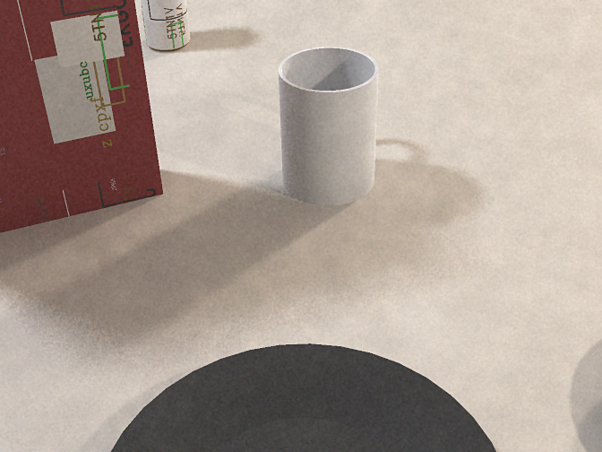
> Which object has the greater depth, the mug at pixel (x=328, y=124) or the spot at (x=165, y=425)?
the mug at pixel (x=328, y=124)
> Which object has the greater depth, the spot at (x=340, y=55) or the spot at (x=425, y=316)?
the spot at (x=340, y=55)
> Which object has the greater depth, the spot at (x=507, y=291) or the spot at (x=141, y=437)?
the spot at (x=507, y=291)
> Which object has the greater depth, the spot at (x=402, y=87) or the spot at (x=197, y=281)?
the spot at (x=402, y=87)
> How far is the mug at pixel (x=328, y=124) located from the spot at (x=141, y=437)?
11.7 inches
